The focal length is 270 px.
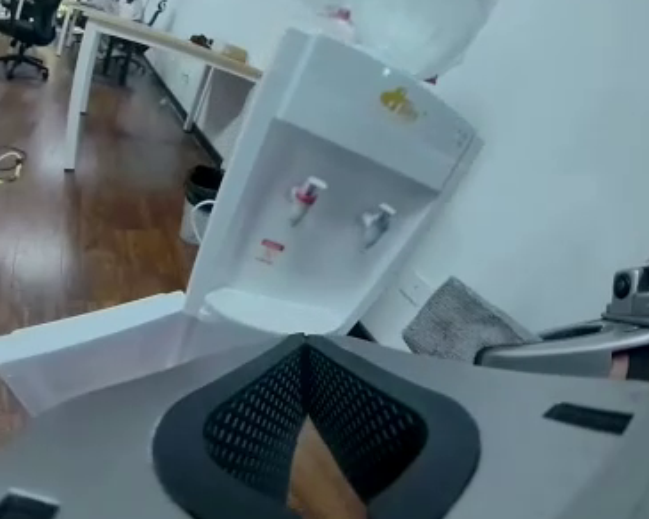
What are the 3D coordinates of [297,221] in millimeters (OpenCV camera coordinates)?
(-37, -52, 364)

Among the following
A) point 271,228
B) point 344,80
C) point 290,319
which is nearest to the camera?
point 344,80

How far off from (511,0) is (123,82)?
3622 millimetres

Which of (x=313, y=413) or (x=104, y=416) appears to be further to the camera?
(x=313, y=413)

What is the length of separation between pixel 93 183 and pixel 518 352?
158.2 cm

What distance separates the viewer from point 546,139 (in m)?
0.600

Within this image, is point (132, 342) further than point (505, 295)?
No

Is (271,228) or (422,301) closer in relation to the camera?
(271,228)

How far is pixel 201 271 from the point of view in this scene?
363mm

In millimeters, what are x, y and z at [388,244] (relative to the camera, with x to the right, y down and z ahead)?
(99, -22, 412)

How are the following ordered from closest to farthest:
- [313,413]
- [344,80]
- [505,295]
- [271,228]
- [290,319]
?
[313,413] < [344,80] < [271,228] < [290,319] < [505,295]

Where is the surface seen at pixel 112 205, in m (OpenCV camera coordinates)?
(-0.971, -0.209, 1.015)

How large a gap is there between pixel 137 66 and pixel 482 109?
4.338 m

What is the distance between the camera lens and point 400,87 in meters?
0.244

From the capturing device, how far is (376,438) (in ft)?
0.251

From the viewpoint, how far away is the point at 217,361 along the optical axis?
9.1 centimetres

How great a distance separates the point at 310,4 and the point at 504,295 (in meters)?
0.902

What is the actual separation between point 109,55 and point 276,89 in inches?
152.20

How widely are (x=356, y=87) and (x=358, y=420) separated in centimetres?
27.5

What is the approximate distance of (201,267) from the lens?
0.358 metres

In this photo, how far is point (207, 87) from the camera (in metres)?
1.823

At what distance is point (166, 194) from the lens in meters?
1.261

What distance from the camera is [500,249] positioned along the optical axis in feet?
2.470
